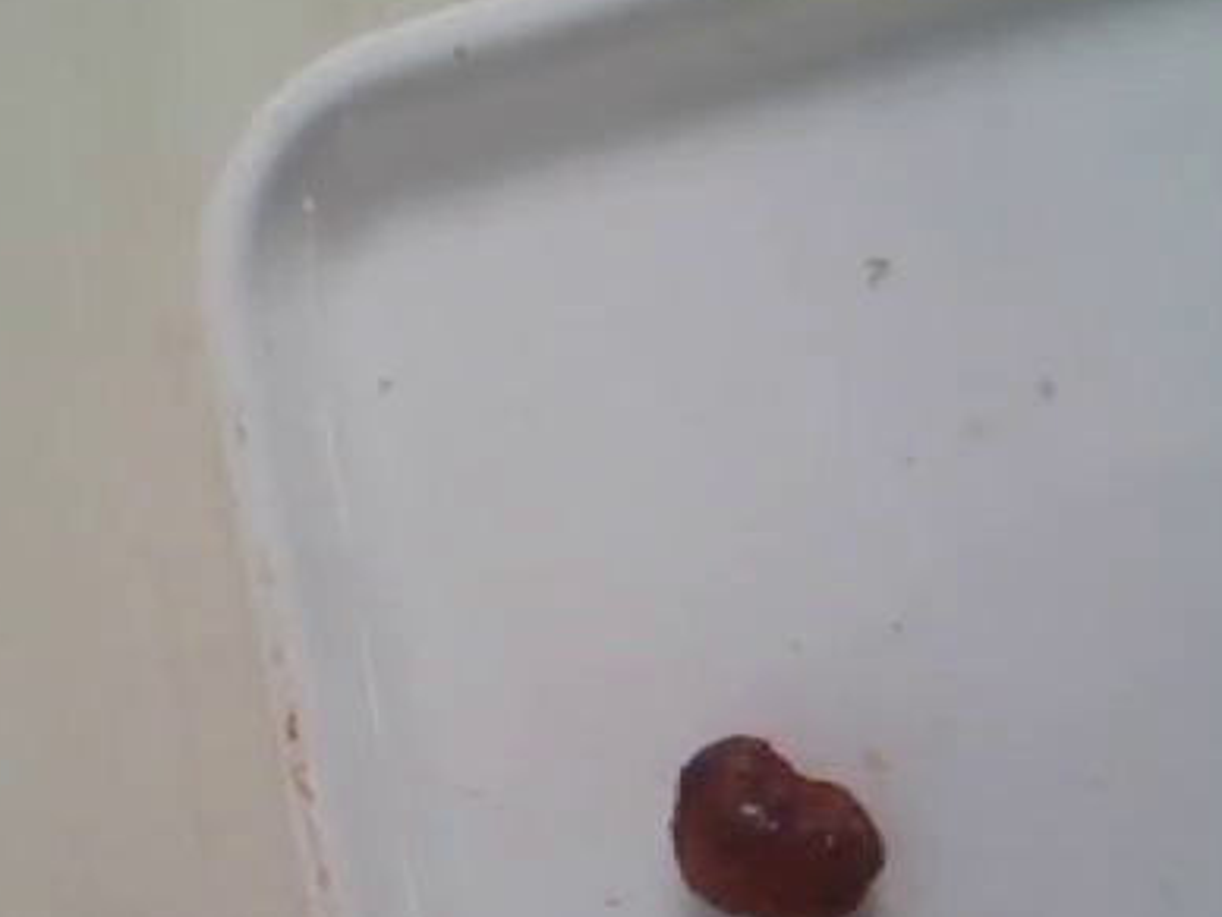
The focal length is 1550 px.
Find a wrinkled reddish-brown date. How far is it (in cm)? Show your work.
Pixel: (773, 842)
Opposite edges: (679, 787), (862, 897)
Span in the image = √((862 − 679)² + (897 − 787)²) = 214 px
Physical span ≈ 2.4 cm
Depth = focal length × physical span / span in the image = 1550 × 2.4 / 214 = 17.4 cm
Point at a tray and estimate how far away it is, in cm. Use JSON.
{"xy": [949, 376], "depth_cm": 18.1}
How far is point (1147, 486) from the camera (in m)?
0.17
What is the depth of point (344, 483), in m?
0.21
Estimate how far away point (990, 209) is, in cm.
17.8
